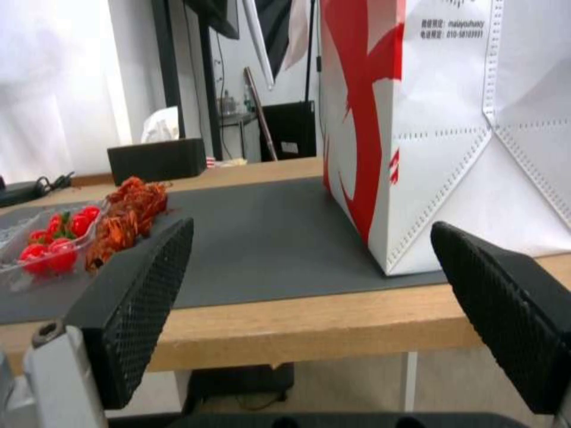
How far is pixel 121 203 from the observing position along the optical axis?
475 millimetres

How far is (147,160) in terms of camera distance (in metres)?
0.763

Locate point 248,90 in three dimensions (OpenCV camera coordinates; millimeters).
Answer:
(-371, -889, 2759)

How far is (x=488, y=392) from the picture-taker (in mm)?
1140

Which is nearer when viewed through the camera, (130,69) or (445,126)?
(445,126)

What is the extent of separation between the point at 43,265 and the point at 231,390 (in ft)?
3.410

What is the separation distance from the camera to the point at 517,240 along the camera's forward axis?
0.857 feet

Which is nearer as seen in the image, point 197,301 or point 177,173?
point 197,301

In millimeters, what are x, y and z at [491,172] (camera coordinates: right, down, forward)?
(179, -28, 252)

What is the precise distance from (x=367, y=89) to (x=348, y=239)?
13.5 centimetres

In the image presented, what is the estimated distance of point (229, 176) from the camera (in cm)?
73.5

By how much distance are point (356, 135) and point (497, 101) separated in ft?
0.397

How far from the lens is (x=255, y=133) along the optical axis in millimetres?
2586

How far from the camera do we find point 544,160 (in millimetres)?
252

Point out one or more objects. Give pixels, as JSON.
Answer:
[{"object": "tomato tray", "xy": [41, 243]}]

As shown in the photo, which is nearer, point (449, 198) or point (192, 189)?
point (449, 198)

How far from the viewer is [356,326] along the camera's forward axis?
0.712ft

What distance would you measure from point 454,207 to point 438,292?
0.196 feet
